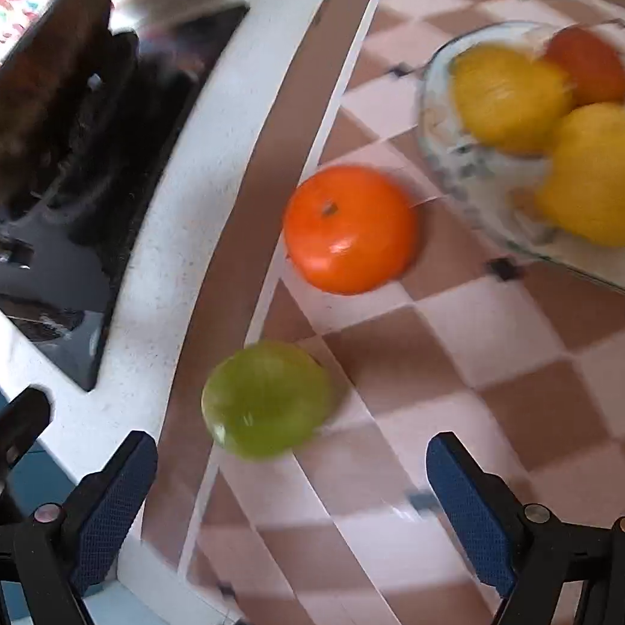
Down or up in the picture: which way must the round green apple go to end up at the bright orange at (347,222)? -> up
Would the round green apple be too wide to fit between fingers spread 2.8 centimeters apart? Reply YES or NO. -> YES
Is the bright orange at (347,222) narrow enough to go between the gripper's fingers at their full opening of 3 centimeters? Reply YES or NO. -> NO
